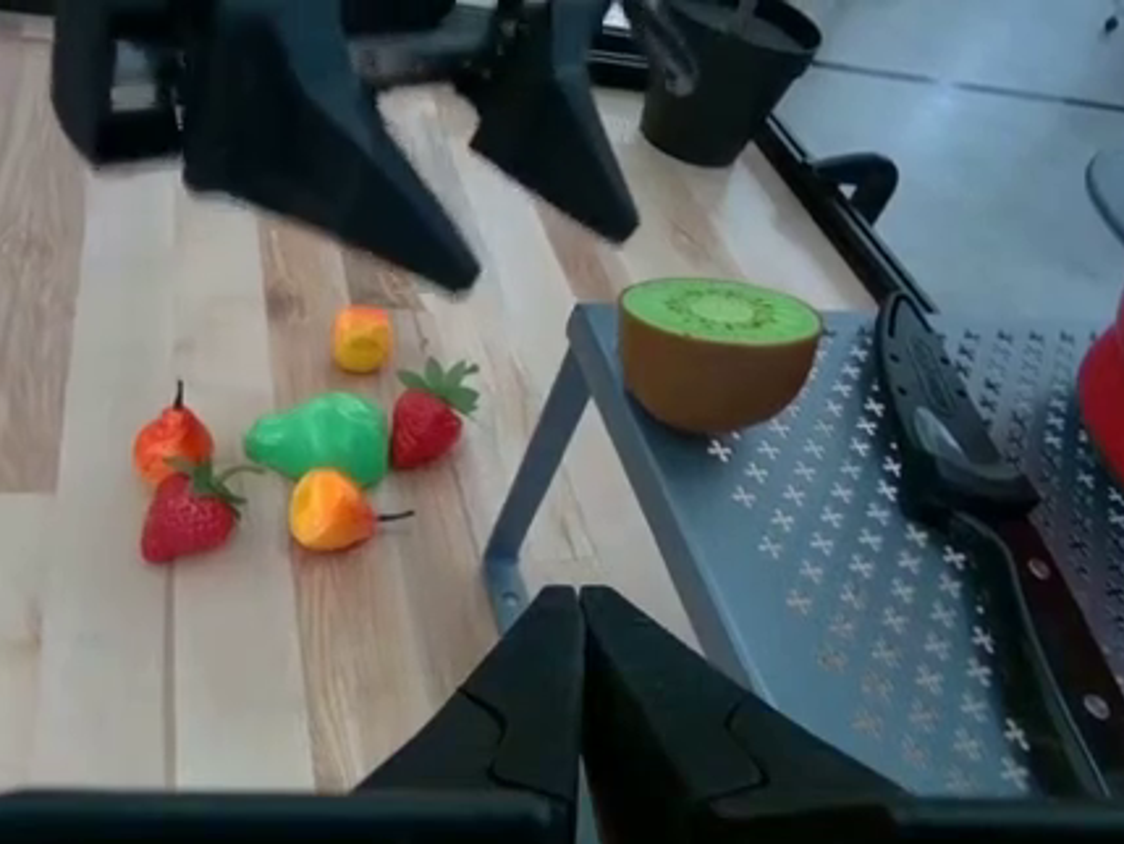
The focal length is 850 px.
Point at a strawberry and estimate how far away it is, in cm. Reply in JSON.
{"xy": [430, 407], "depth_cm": 37.3}
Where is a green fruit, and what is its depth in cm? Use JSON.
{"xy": [326, 433], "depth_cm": 35.9}
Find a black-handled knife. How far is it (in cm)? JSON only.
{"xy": [965, 494], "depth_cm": 22.5}
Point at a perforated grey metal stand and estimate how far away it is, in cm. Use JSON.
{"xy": [826, 593], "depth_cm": 20.8}
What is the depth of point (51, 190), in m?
0.449
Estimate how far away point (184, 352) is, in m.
0.395
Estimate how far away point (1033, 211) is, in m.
2.930
